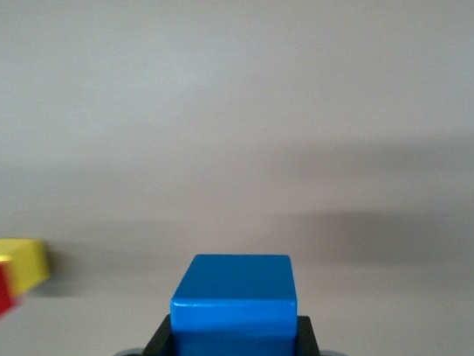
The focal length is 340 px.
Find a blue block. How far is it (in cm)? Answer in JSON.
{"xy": [234, 302], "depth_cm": 13.3}
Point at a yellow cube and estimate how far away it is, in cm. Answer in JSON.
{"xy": [22, 255], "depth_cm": 36.7}
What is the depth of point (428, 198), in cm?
32.7
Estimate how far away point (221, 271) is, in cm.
16.0
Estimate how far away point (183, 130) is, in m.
0.330
